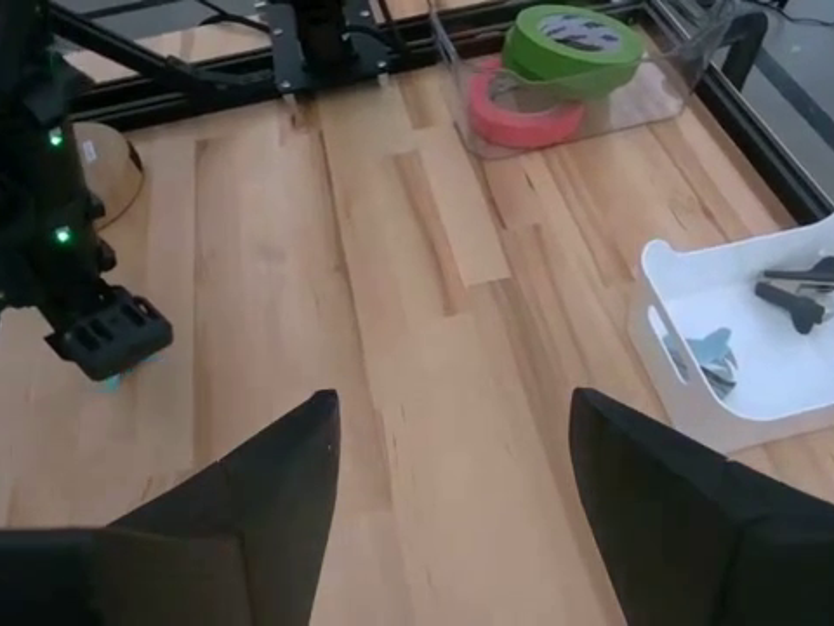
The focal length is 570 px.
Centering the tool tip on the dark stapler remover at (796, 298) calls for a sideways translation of 27.9 centimeters to the right.
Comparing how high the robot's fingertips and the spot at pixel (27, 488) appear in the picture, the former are higher.
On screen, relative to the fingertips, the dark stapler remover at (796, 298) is higher.
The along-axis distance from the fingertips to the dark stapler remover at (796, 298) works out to 30.0 centimeters.
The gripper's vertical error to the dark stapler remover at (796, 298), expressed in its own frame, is 7.8 centimeters down.
